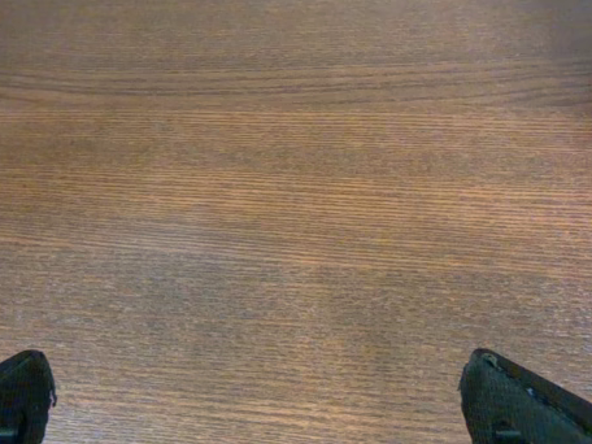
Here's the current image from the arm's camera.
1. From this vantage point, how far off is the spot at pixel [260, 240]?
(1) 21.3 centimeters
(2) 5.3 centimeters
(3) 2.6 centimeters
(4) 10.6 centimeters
1
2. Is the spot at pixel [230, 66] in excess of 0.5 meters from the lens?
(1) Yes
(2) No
2
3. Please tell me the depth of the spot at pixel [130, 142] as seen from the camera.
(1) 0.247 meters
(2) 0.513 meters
1
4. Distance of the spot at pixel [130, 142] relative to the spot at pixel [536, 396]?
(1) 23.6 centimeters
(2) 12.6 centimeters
1
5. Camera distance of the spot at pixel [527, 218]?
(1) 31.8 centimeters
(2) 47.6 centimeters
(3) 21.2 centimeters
3
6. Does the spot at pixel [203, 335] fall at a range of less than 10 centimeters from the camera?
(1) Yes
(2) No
2
